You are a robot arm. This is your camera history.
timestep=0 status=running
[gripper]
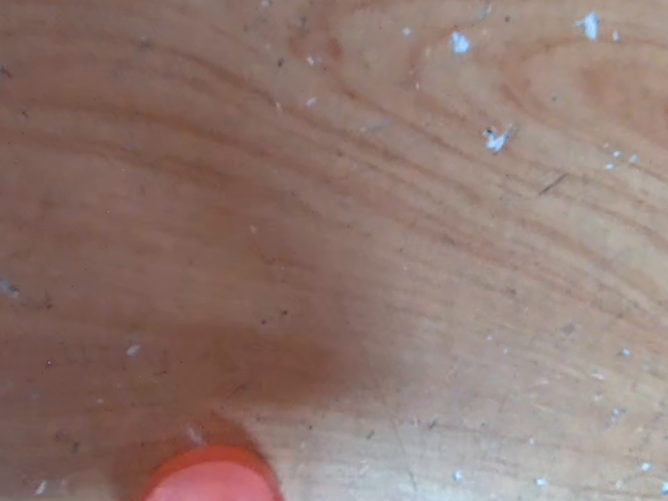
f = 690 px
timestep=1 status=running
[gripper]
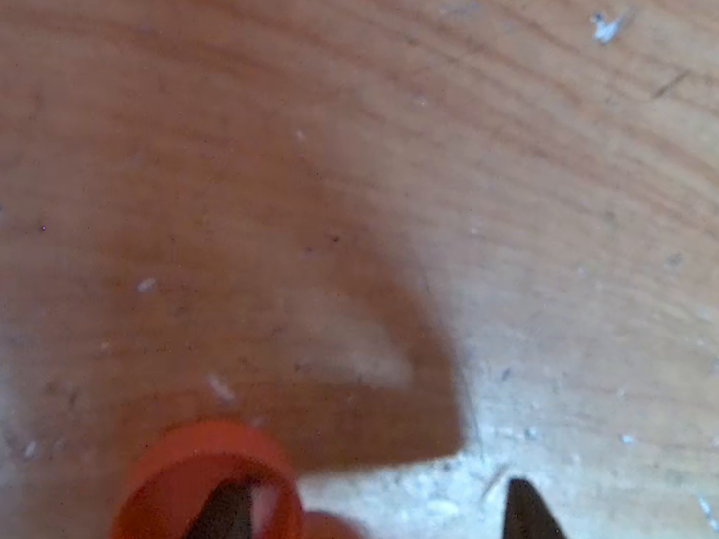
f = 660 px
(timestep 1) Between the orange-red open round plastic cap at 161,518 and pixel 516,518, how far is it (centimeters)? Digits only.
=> 4.9
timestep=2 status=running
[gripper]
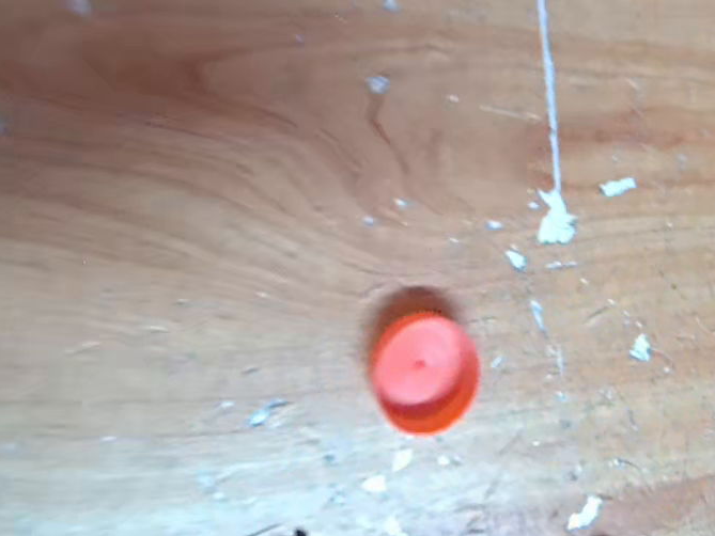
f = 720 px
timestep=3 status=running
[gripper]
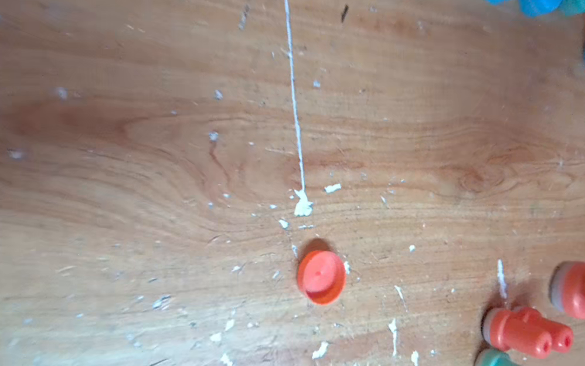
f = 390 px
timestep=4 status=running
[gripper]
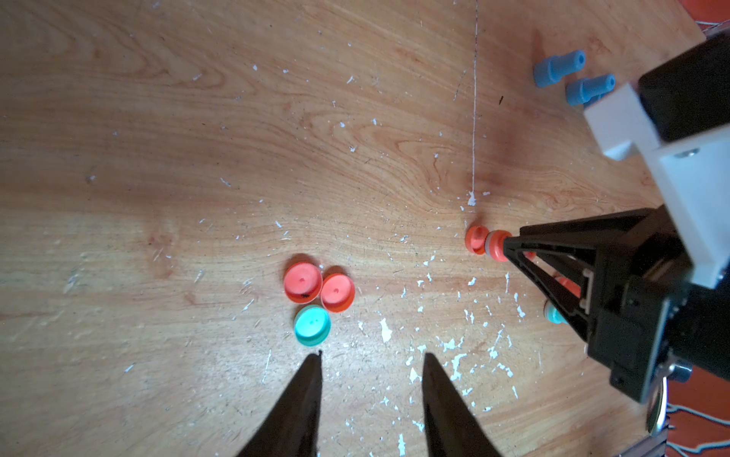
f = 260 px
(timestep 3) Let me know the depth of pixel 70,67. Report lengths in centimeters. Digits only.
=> 15.7
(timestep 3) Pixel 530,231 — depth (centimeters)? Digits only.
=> 31.3
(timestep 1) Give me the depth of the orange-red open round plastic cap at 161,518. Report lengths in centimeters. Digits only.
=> 10.0
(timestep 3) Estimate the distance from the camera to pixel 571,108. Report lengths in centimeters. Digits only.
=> 33.8
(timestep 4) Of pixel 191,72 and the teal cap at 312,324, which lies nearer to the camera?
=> pixel 191,72
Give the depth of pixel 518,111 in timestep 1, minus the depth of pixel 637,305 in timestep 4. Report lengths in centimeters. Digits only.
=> -2.4
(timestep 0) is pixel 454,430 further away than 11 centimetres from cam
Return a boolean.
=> true
